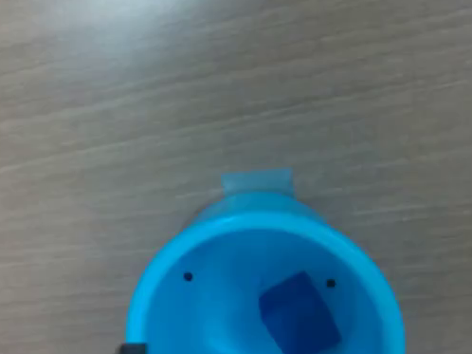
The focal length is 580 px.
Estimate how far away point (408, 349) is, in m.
0.281
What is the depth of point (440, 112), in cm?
26.2
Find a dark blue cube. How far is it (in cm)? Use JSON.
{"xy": [297, 317], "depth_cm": 24.8}
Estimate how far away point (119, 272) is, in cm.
29.0
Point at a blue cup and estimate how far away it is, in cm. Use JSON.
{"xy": [172, 288], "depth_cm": 26.9}
